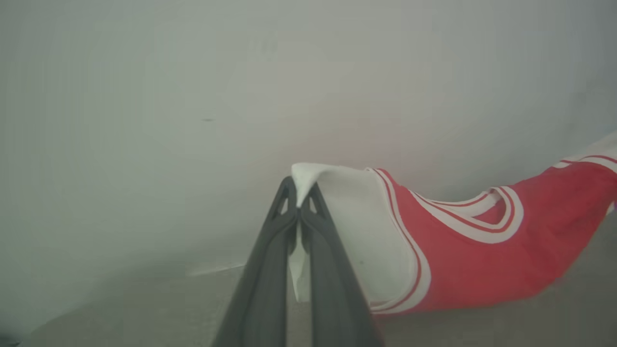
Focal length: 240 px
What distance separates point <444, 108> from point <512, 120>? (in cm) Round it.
16 cm
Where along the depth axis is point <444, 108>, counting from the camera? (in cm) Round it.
42 cm
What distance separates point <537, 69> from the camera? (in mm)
404 mm
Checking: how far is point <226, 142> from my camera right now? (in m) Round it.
0.39 m
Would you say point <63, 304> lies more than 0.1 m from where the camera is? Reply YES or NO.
YES
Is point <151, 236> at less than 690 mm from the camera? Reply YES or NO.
YES
